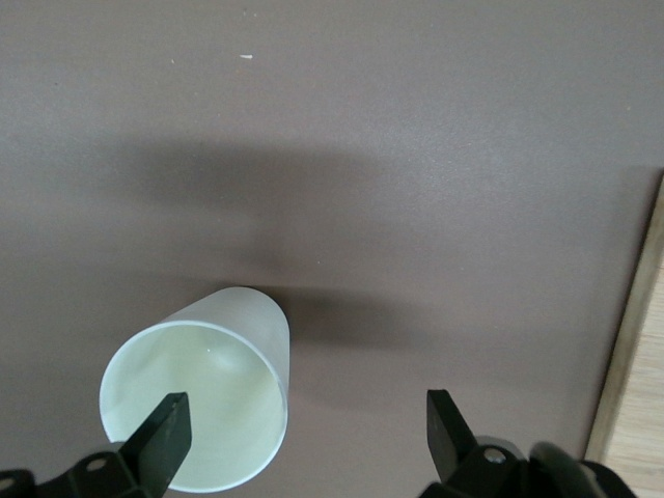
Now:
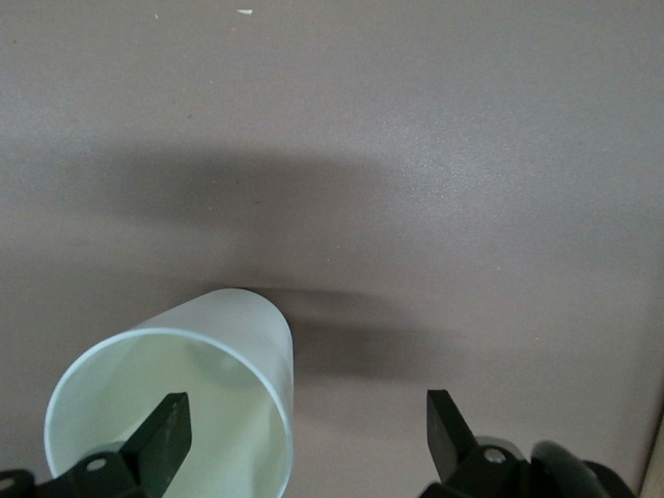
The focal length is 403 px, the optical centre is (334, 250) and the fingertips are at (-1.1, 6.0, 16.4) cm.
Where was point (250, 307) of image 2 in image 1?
[255, 302]
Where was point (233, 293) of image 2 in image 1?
[241, 290]
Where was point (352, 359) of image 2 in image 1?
[343, 342]
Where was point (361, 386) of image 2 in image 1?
[351, 365]
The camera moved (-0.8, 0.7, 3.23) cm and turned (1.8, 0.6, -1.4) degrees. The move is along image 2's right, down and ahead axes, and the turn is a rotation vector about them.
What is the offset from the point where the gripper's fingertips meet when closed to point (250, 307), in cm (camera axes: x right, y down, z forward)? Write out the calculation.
Match in image 1: (255, 302)
Lens distortion: small
With the camera's turn undone = (255, 302) rotated by (-1.8, -0.6, 1.4) degrees = (249, 313)
Shift in y = 313 − 307 = 6 px, too small to triangulate
Estimated depth ≈ 16.5 cm
Right of the camera = (x − centre x) × depth / focal length = (250 − 334) × 16.5 / 403 = -3.4 cm
Down from the camera = (y − centre y) × depth / focal length = (307 − 250) × 16.5 / 403 = 2.3 cm
From the fingertips = (right, down, depth) − fingertips = (-3.4, 2.3, 16.5) − (-1.1, 6.0, 16.4) = (-2.3, -3.7, 0.1) cm
If I closed now, would that point be between the fingertips? no
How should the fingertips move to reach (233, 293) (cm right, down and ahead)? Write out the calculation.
Match in image 1: (241, 290)
Lens distortion: small
With the camera's turn undone = (241, 290) rotated by (-1.8, -0.6, 1.4) degrees = (235, 301)
Shift in y = 301 − 293 = 8 px, too small to triangulate
Estimated depth ≈ 18.2 cm
Right of the camera = (x − centre x) × depth / focal length = (233 − 334) × 18.2 / 403 = -4.6 cm
Down from the camera = (y − centre y) × depth / focal length = (293 − 250) × 18.2 / 403 = 1.9 cm
From the fingertips = (right, down, depth) − fingertips = (-4.6, 1.9, 18.2) − (-1.1, 6.0, 16.4) = (-3.5, -4.1, 1.8) cm
If I closed now, would that point be between the fingertips? no
